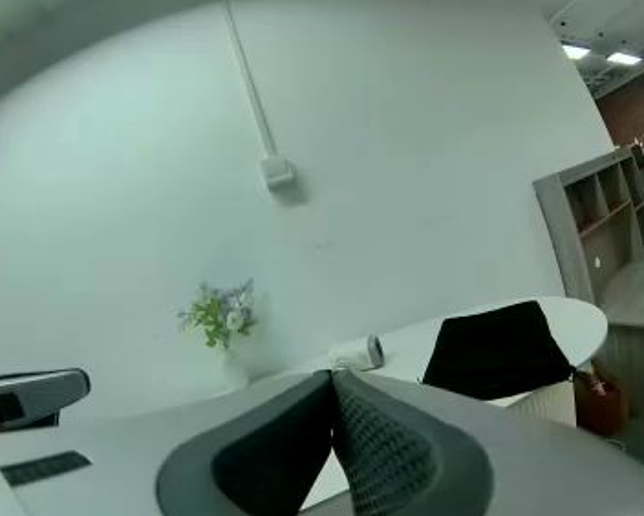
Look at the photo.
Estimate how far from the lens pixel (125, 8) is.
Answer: 82.8cm
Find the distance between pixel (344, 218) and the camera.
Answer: 88.9cm
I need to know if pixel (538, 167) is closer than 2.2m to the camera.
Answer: yes
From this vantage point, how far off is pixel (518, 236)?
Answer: 97.8cm
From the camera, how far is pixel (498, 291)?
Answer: 94.5cm
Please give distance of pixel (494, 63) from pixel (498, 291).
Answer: 112.5cm
